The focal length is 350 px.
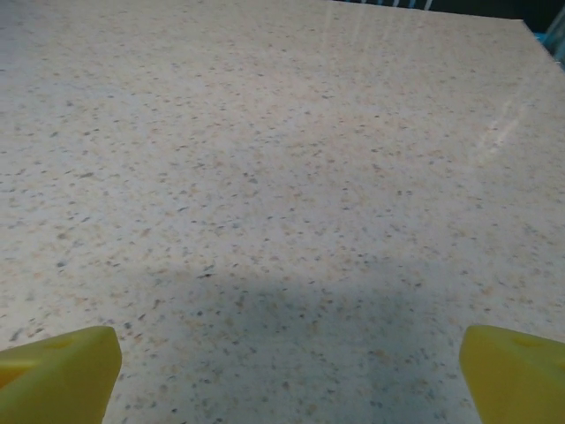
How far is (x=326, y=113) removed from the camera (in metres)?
0.266

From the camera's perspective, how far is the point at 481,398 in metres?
0.085

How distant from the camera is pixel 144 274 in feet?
0.577

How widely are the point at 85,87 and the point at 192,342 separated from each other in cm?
21.6

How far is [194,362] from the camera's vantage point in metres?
0.153

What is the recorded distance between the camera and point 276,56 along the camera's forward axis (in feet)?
1.011

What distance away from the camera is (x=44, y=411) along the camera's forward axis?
0.221 feet

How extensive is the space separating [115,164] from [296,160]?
0.381 ft

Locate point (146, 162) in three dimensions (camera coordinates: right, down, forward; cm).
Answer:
(-8.8, -3.4, 22.1)

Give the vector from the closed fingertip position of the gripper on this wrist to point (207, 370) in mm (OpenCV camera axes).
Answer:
(-35, 34, 59)

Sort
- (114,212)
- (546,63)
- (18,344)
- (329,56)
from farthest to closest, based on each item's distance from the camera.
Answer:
(546,63), (329,56), (114,212), (18,344)

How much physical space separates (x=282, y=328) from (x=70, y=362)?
0.342ft

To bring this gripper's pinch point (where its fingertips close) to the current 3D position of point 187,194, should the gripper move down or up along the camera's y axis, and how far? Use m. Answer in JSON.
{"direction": "up", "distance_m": 0.047}

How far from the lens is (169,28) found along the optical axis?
32.2cm

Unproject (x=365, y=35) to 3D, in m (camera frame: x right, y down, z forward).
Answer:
(0.083, -0.181, 0.346)

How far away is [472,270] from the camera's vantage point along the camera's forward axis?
19.4 cm

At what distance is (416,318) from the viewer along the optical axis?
0.174 meters

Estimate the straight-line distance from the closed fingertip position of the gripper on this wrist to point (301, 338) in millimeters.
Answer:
75

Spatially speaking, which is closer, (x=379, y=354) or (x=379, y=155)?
(x=379, y=354)

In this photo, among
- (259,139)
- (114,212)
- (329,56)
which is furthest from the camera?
(329,56)

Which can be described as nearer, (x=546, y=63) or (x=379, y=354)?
(x=379, y=354)

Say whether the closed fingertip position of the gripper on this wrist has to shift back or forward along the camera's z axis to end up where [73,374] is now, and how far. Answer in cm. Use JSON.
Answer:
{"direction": "back", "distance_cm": 1.7}

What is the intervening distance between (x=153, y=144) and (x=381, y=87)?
19.4 cm

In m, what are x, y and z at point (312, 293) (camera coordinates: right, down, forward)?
(0.015, 0.040, 0.177)

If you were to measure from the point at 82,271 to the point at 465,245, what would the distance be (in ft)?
0.696

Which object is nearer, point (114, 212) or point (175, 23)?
point (114, 212)

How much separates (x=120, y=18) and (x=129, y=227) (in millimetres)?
245
